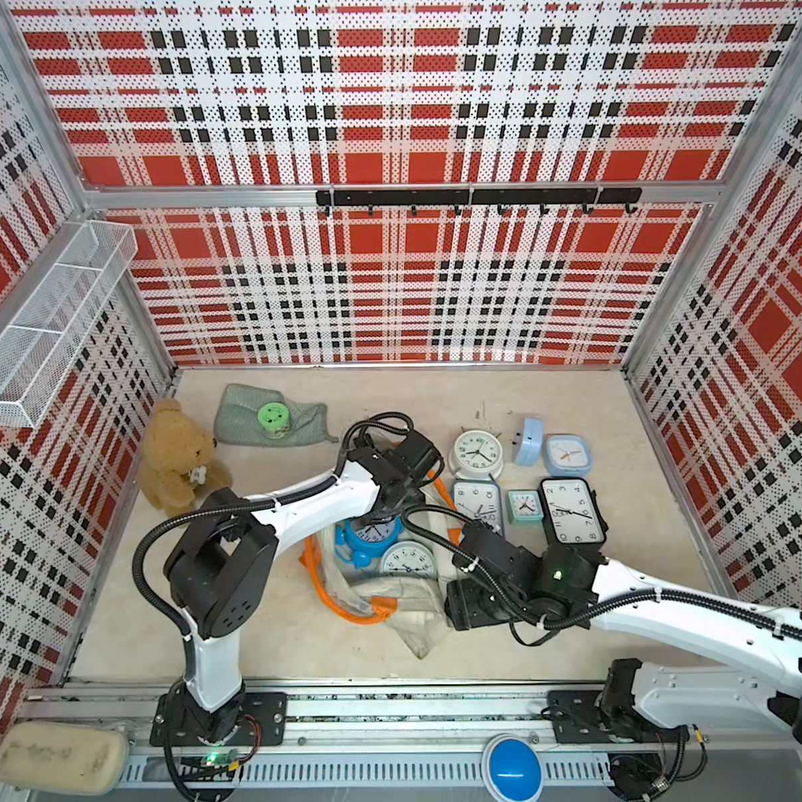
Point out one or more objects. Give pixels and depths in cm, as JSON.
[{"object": "black hook rail", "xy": [589, 197], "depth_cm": 90.5}]
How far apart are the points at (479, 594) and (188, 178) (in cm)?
87.3
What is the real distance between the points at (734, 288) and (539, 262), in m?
0.36
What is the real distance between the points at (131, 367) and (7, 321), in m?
0.41
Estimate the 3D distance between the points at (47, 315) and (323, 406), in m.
0.55
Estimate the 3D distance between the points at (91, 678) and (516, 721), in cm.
69.0
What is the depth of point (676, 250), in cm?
102.0
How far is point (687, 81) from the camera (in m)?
0.79
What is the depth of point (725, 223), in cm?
93.3
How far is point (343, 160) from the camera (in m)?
0.88
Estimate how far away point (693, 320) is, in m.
1.03
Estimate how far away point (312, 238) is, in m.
1.00
